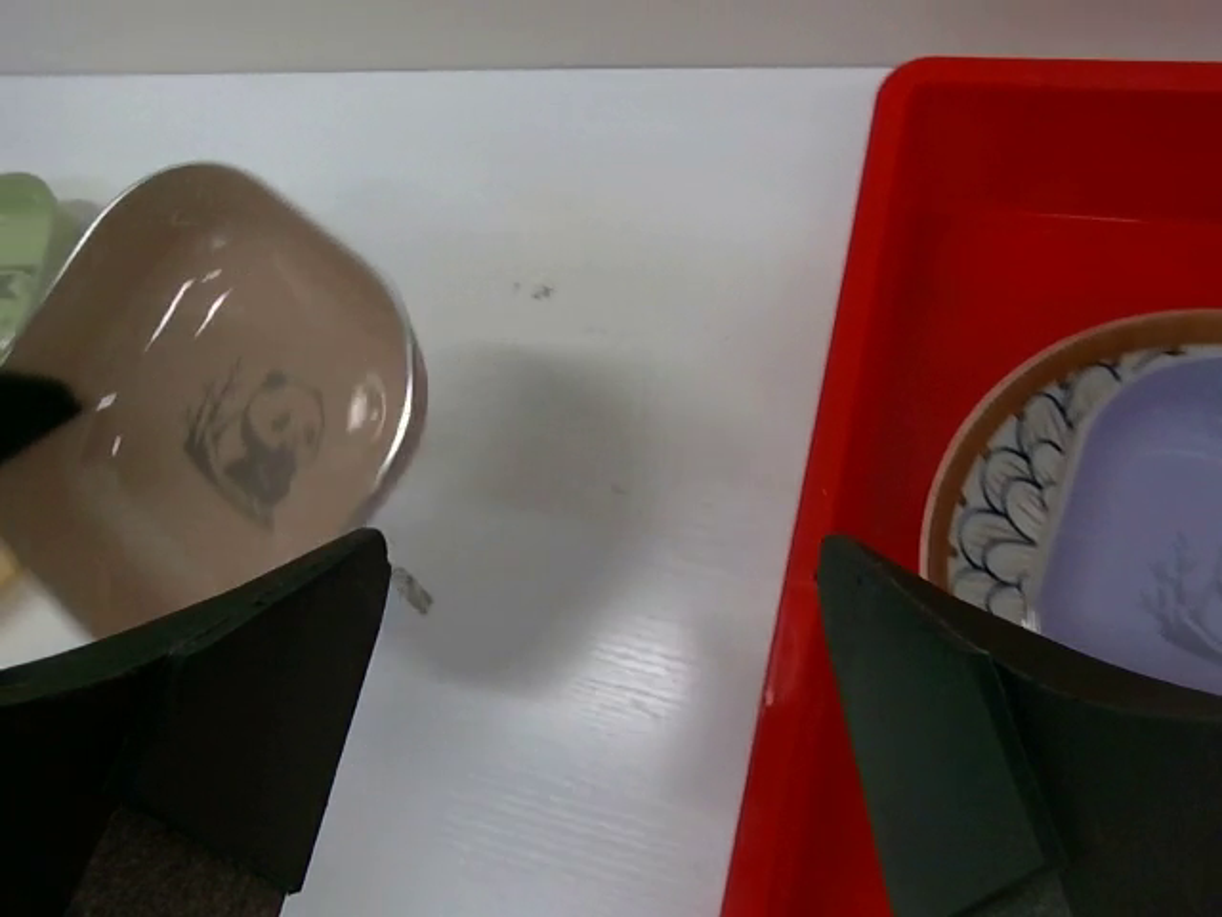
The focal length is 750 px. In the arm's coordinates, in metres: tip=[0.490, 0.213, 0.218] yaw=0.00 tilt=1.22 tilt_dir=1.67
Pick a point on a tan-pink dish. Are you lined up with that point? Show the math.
Tan-pink dish: pixel (239, 358)
Where the gripper would land if it went straight down: (730, 641)
Gap right in the image ≈ -0.149 m
Gap up in the image ≈ 0.085 m
Image right, in the arm's axes = (cos(yaw), sin(yaw)) = (cos(0.00), sin(0.00)) = (1.000, 0.000)
Image up, in the arm's axes = (-sin(yaw), cos(yaw)) = (0.000, 1.000)
Move = gap right · image right + gap up · image up = -0.149 · (1.000, 0.000) + 0.085 · (0.000, 1.000) = (-0.149, 0.085) m
Goal = tip + move = (0.490, 0.213) + (-0.149, 0.085) = (0.341, 0.298) m
Distance to move = √((-0.149)² + 0.085²) = 0.172 m
Lined up (within 0.02 m)? 0.172 ≥ 0.02, so no
